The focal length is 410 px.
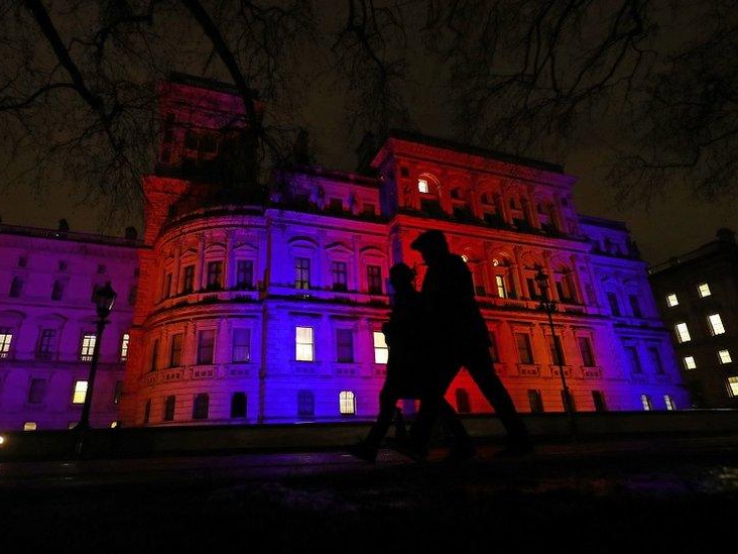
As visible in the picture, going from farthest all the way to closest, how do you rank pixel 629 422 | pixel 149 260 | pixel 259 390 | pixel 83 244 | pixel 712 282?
pixel 712 282, pixel 83 244, pixel 149 260, pixel 259 390, pixel 629 422

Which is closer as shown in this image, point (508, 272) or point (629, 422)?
point (629, 422)

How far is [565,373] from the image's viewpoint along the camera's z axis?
27868mm

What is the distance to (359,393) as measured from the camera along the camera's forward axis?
2365cm

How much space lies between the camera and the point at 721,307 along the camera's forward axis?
40927 millimetres

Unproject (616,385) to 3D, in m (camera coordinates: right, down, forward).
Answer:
(16.63, 7.39, 29.70)

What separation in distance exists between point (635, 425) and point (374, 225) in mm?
17676

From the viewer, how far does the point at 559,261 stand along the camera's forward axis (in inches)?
1278

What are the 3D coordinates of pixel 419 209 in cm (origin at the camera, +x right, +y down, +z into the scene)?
(338, -463, 2882)

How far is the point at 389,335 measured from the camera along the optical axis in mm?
3632

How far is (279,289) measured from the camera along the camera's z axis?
24338 millimetres

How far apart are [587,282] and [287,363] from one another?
23694mm

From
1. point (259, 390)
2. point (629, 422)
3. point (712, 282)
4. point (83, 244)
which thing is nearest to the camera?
point (629, 422)

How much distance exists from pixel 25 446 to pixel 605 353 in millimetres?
32440

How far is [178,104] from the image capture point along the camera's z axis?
6076 millimetres

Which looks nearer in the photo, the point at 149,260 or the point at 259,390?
the point at 259,390

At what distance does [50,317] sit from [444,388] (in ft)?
127

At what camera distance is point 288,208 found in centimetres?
2614

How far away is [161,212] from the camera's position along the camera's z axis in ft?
81.9

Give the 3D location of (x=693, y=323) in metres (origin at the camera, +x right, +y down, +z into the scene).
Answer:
(30.98, 4.47, 42.84)

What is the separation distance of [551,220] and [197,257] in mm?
27201

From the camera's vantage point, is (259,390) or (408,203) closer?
(259,390)

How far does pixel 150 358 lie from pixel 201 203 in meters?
10.0
